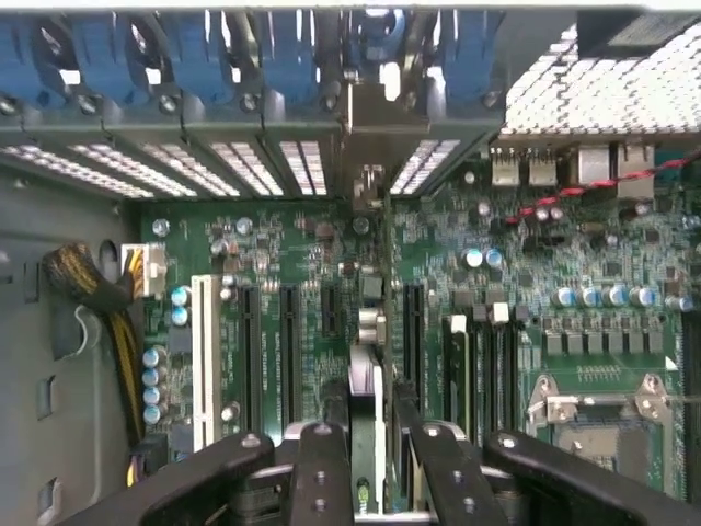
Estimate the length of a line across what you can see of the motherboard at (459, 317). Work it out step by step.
Real size ~ 26.6 cm
Edges: (164, 296), (683, 334)
Size in the image = sqrt((683 - 164)**2 + (334 - 296)**2) = 520 px
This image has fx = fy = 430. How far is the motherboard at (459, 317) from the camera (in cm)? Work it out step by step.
Distance = focal length * real size / size in the image = 430 * 26.6 / 520 = 22.0 cm
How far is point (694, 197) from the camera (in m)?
0.222
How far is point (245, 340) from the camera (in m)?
0.215
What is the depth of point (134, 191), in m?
0.189
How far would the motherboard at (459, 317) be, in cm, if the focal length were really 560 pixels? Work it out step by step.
Distance = focal length * real size / size in the image = 560 * 26.6 / 520 = 28.6 cm
